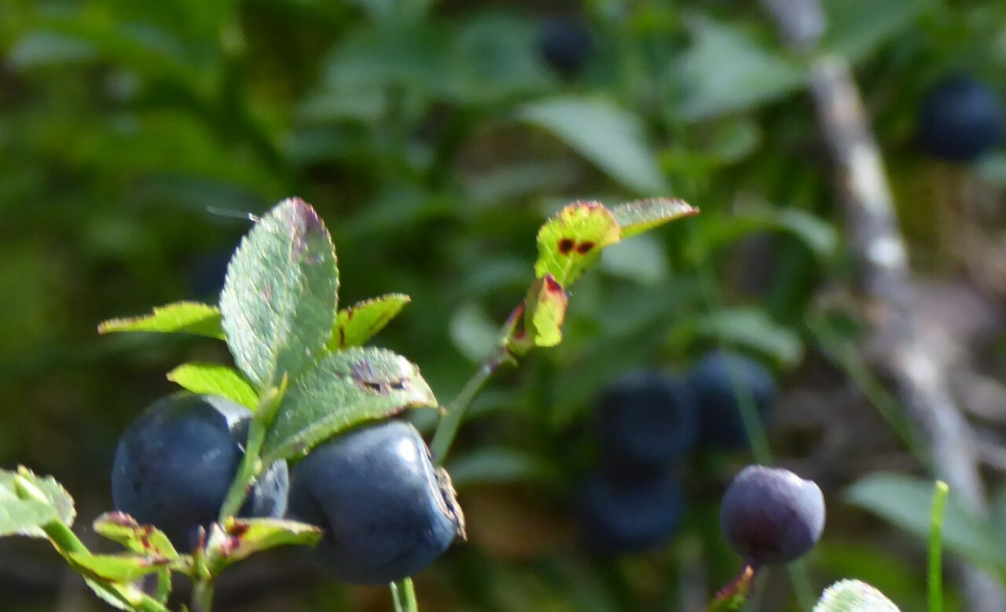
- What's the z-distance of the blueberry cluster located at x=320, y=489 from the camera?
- 8.3 centimetres.
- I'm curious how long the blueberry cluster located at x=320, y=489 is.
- 1.8 centimetres.
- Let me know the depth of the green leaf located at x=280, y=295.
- 8.7 centimetres.
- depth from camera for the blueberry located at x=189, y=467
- 8.3 centimetres.
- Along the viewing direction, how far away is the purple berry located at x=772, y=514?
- 8.9 centimetres.
